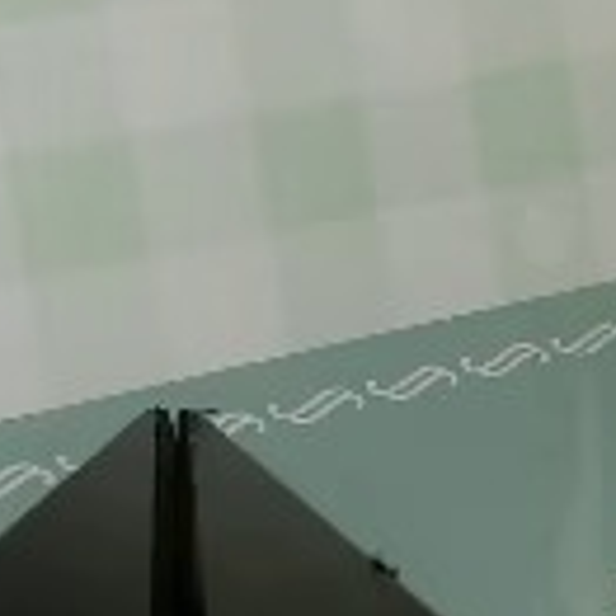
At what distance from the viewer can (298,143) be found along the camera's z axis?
0.37m

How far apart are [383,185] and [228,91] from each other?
61mm

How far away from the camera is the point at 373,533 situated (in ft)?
1.26

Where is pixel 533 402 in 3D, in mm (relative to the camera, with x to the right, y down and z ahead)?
(78, 33, 404)

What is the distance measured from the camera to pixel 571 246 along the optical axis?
40.7 centimetres

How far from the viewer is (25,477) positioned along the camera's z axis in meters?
0.34

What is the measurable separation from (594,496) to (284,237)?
148mm

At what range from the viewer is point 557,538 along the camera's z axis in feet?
1.34

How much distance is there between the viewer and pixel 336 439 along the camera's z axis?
37.8cm

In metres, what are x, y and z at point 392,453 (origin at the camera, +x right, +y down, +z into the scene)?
(0.028, 0.049, 0.386)

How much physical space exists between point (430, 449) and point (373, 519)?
31 millimetres

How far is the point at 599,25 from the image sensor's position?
1.337 ft

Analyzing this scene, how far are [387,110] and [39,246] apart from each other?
125mm

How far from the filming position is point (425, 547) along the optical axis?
391 millimetres

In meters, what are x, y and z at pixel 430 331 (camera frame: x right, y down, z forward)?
(0.041, 0.008, 0.389)

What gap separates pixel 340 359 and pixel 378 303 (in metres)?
0.02

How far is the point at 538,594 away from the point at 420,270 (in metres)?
0.12

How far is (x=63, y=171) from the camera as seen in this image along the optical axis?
1.121ft
